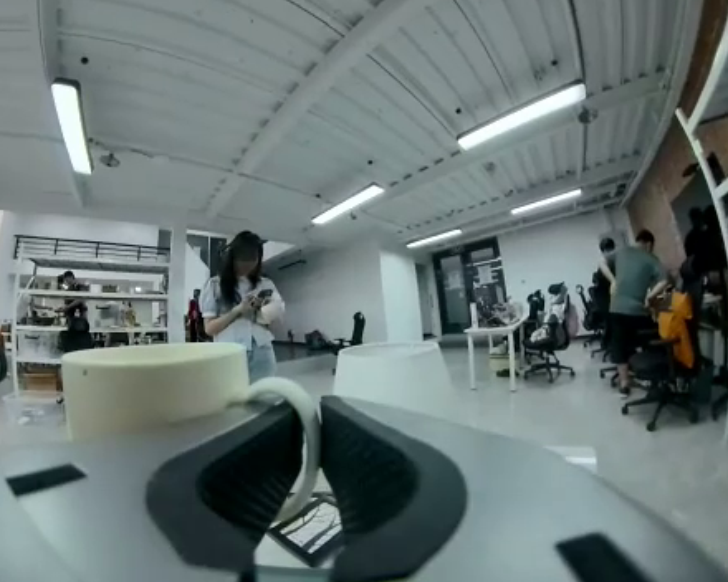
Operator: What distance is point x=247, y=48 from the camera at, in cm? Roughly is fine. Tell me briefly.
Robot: Seen from the camera, point x=247, y=48 lies at a depth of 121 centimeters.
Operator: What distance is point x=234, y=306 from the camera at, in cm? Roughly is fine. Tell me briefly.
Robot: Seen from the camera, point x=234, y=306 lies at a depth of 131 centimeters.
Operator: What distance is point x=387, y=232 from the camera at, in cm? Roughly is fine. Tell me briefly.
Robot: Seen from the camera, point x=387, y=232 lies at a depth of 589 centimeters.
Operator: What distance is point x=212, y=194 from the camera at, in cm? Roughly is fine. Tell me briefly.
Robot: Seen from the camera, point x=212, y=194 lies at a depth of 310 centimeters.
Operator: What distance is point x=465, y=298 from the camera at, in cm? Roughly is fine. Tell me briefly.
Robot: Seen from the camera, point x=465, y=298 lies at a depth of 600 centimeters.
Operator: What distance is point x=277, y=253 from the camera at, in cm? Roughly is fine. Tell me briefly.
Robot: Seen from the camera, point x=277, y=253 lies at a depth of 561 centimeters.
